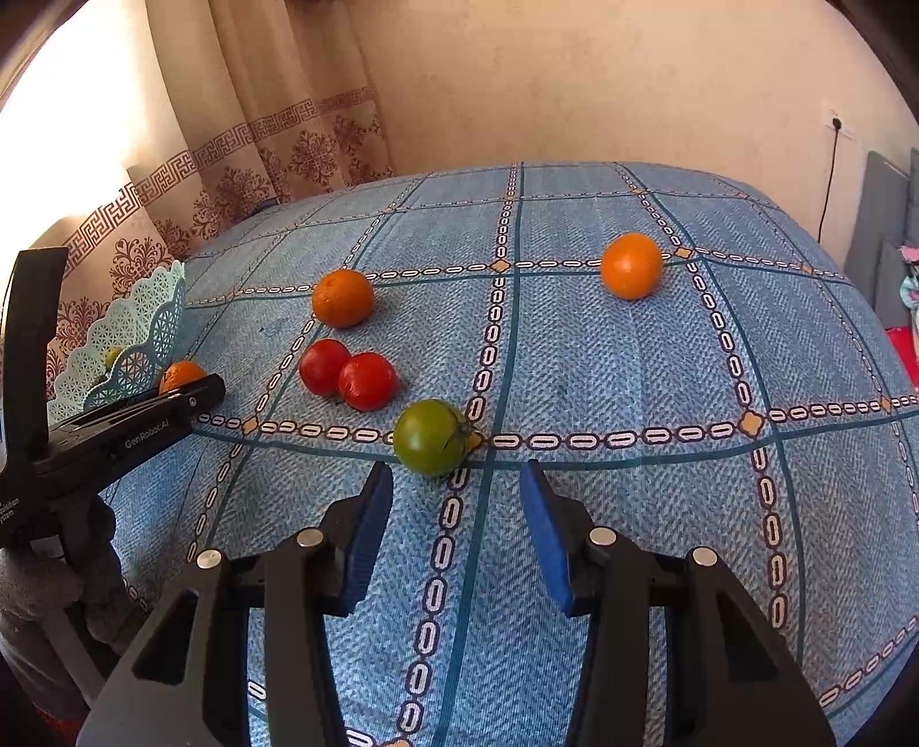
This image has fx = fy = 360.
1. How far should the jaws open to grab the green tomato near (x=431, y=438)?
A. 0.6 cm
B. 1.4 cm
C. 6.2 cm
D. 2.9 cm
D.
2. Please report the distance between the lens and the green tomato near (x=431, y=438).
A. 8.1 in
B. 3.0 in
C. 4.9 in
C.
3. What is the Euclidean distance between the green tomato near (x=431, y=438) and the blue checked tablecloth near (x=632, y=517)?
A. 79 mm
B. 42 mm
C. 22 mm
A.
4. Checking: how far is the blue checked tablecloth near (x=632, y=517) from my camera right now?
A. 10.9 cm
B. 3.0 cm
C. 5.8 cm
A.
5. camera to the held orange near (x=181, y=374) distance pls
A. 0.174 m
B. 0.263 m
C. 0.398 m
A.
